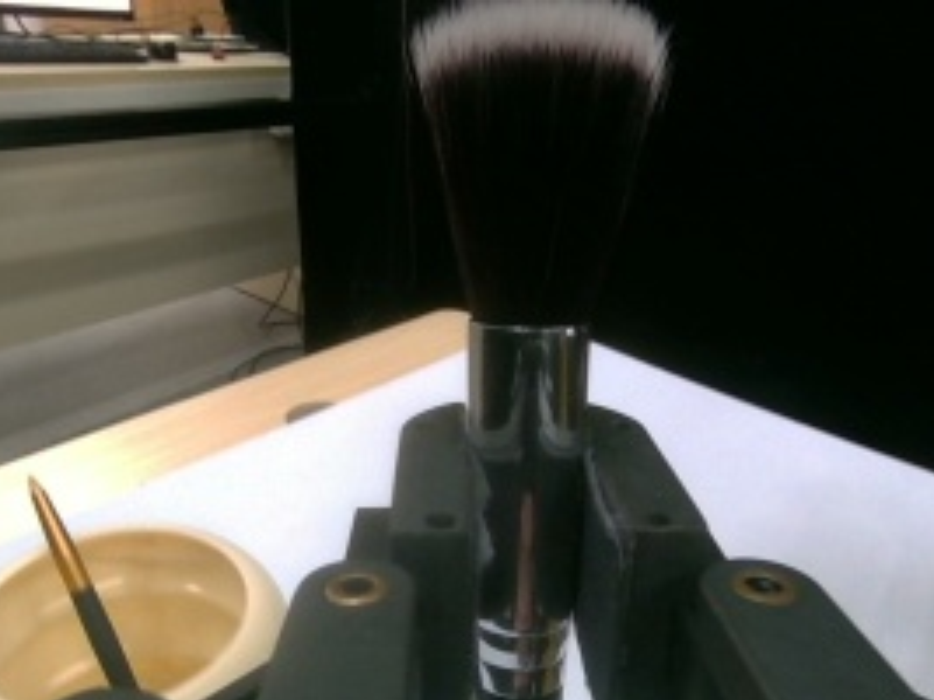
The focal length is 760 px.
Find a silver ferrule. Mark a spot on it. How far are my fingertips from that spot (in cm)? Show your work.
Where the fingertips would meet: at (509, 470), depth ≈ 11.4 cm
Silver ferrule: at (529, 358), depth ≈ 8.3 cm
Forward = object depth − fingertip depth = 8.3 − 11.4 = -3.1 cm
Right of the fingertips ≈ 0.0 cm
Down from the fingertips ≈ -1.4 cm
Total distance = √(forward² + right² + down²) = √((-3.1)² + 0.0² + (-1.4)²) = 3.4 cm
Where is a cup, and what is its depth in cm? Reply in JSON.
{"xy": [194, 603], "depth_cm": 26.6}
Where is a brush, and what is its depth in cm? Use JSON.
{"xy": [540, 71], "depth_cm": 7.4}
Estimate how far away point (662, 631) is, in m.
0.076
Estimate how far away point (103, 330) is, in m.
1.855
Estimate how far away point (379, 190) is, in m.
1.471
